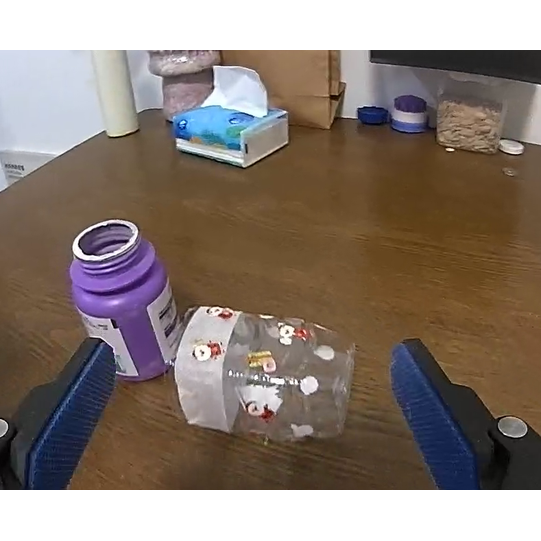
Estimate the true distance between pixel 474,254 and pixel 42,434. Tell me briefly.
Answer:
38.3 cm or so.
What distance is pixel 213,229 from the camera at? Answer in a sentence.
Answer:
It's roughly 43.0 cm from the lens.
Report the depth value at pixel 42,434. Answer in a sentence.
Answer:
Pixel 42,434 sits about 7.1 cm away.
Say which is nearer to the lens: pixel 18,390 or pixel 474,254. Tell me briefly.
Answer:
Closer: pixel 18,390
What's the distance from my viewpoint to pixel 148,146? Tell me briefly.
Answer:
Close to 63.6 cm.
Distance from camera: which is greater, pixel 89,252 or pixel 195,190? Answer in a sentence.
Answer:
It's pixel 195,190.
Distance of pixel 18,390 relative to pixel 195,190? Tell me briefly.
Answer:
roughly 31.6 cm
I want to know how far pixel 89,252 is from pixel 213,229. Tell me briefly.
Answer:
About 19.5 cm, straight-line.
